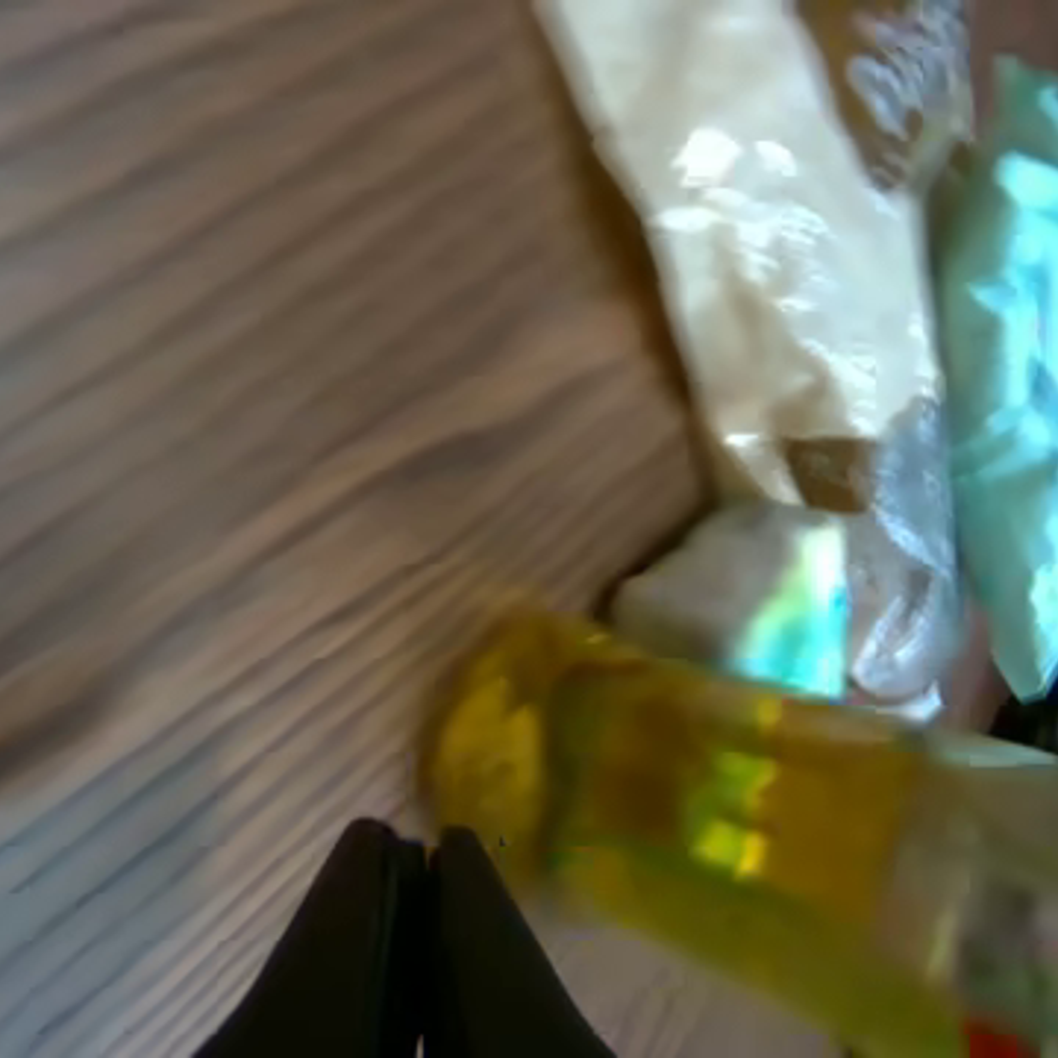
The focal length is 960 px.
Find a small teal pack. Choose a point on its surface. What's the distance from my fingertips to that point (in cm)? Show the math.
Where the fingertips would meet: pixel (398, 869), depth ≈ 9.5 cm
Small teal pack: pixel (1030, 248), depth ≈ 17.5 cm
Forward = object depth - fingertip depth = 17.5 - 9.5 = 8.0 cm
Right of the fingertips ≈ 11.6 cm
Down from the fingertips ≈ -8.6 cm
Straight-line distance = √(forward² + right² + down²) = √(8.0² + 11.6² + (-8.6)²) = 16.5 cm
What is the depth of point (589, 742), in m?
0.136
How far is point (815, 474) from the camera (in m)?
0.193
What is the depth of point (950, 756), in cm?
10.9
